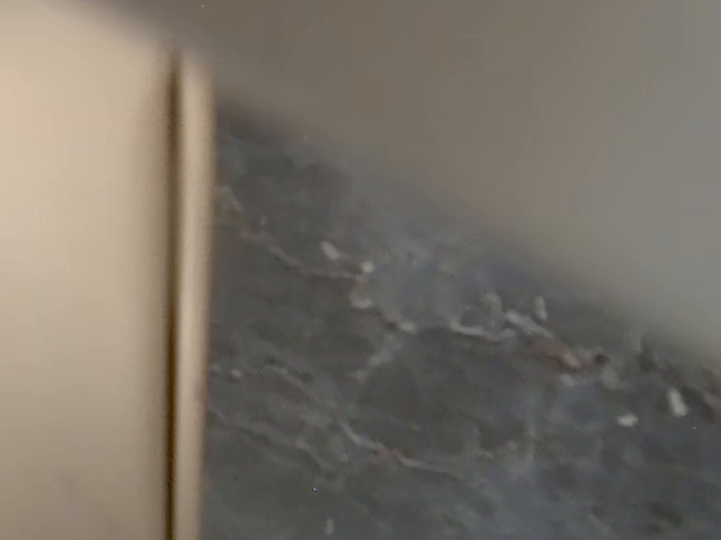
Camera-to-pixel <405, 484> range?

4.5 in

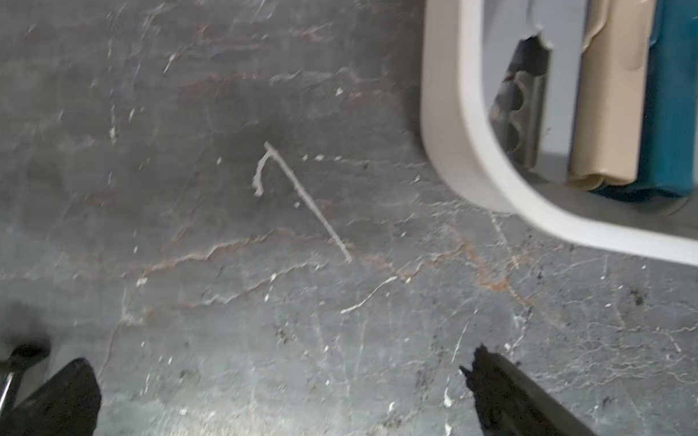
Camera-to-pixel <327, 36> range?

7.7 in

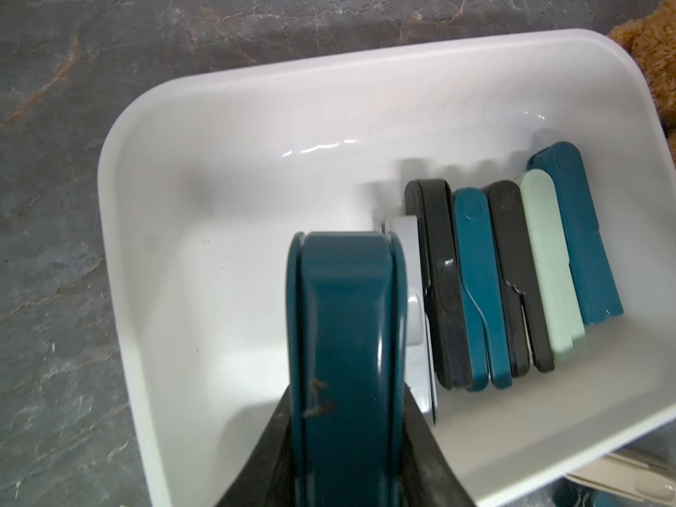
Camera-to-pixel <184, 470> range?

5.9 in

